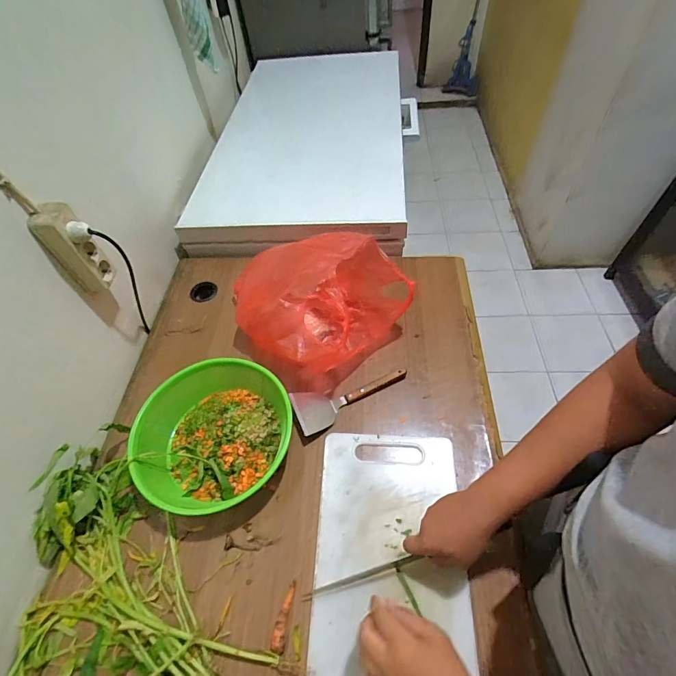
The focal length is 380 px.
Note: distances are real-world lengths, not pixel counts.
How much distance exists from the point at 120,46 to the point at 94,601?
1.112m

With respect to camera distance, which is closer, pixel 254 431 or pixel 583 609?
pixel 583 609

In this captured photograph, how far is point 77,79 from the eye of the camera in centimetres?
82.8

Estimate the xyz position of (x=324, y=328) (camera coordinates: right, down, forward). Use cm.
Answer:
(-2.9, -2.0, 83.3)

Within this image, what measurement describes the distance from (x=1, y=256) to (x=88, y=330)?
0.186 m

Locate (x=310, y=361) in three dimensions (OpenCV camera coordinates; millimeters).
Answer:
(-48, 42, 683)

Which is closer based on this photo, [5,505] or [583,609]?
[583,609]

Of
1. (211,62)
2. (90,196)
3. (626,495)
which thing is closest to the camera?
(626,495)

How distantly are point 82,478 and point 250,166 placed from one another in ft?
4.571

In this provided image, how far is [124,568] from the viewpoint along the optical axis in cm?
58.9

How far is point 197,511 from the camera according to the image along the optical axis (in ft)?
1.886

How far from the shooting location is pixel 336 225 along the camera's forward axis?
0.913 meters

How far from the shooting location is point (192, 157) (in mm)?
1088

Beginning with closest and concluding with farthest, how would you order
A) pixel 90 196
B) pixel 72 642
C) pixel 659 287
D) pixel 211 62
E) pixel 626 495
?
pixel 626 495
pixel 72 642
pixel 90 196
pixel 211 62
pixel 659 287

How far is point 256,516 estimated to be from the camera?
0.633 m

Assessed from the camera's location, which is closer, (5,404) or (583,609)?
(583,609)

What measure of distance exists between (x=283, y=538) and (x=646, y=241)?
6.558 ft

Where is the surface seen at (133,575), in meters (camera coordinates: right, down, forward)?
(-0.314, 0.363, 0.585)

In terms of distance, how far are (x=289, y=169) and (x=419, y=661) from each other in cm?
166.8

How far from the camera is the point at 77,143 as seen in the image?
845mm

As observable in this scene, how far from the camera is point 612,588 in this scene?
297 mm

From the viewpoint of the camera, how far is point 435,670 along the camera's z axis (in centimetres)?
40.1

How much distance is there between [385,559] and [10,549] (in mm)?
641
